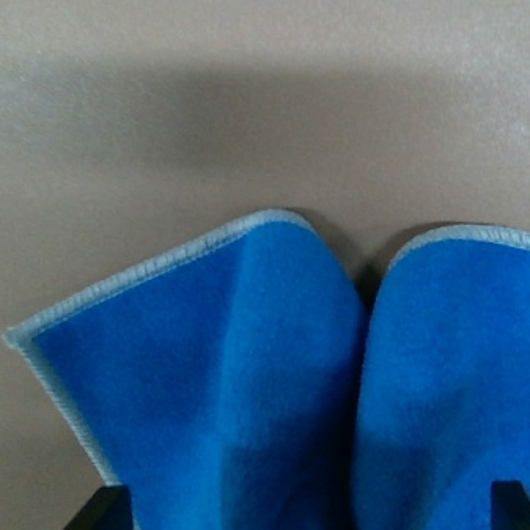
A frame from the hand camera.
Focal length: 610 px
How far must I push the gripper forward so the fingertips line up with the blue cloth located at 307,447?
13 mm

